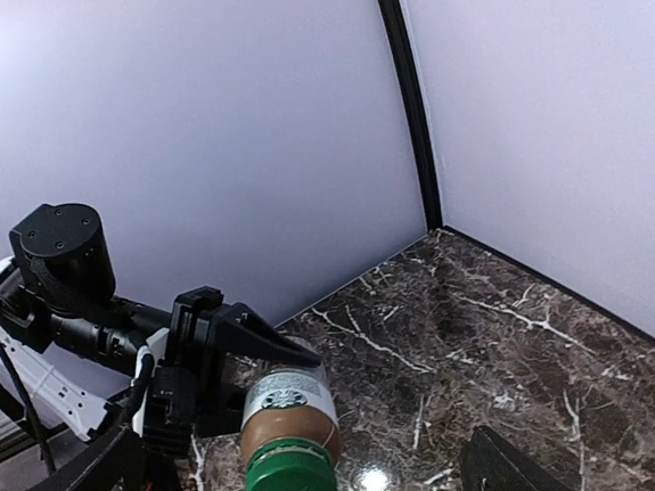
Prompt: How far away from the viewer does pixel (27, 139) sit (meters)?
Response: 0.449

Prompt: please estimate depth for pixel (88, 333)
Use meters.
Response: 0.239

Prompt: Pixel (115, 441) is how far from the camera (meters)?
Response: 0.076

